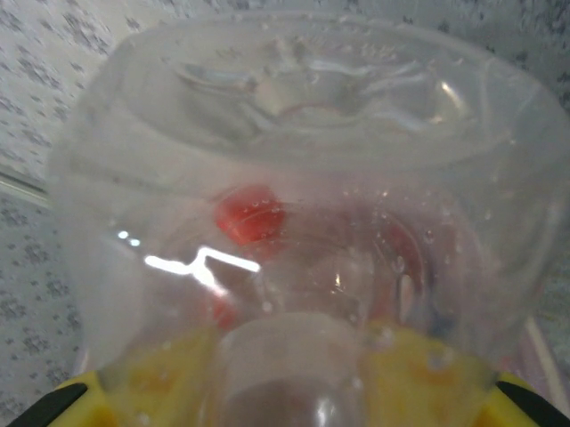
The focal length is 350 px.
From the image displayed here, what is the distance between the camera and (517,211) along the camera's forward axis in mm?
252

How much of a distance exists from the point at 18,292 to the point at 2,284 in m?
0.033

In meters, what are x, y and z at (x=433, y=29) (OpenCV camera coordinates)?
(0.134, -0.168, 0.314)

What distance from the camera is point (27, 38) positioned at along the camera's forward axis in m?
0.380

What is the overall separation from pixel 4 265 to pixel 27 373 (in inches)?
8.69

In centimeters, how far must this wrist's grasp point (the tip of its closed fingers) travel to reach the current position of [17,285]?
82.2

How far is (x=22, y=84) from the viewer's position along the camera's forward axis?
0.449m

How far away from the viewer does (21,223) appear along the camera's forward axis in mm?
717

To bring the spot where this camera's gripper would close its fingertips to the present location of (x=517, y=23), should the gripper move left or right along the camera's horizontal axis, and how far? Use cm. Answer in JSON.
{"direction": "right", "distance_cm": 20.0}

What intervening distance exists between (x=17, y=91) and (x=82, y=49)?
0.158 m

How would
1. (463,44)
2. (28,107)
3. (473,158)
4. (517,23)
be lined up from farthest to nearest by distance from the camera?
(28,107), (463,44), (517,23), (473,158)

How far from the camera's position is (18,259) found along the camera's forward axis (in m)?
0.705

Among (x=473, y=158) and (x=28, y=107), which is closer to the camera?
(x=473, y=158)

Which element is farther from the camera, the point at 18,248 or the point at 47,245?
the point at 47,245

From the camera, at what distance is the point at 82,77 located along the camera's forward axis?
16.75 inches

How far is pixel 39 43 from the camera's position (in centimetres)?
38.3

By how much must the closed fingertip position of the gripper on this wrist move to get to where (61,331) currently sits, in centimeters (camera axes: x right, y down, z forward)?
(-49.2, 22.1, 65.7)

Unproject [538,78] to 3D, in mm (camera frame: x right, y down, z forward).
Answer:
(254, -136, 346)

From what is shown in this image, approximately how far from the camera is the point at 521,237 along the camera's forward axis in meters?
0.249

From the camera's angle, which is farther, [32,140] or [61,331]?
[61,331]

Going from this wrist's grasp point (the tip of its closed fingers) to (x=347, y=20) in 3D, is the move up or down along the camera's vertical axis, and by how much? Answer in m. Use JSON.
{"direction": "up", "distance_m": 0.212}

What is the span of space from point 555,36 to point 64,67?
0.515 metres

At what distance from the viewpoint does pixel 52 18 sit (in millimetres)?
352

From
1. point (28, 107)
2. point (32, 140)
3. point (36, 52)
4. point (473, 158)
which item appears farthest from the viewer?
point (32, 140)

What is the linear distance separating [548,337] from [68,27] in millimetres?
574

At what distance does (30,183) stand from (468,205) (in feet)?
2.678

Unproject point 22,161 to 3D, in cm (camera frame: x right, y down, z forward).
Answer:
(-50.0, -10.0, 65.2)
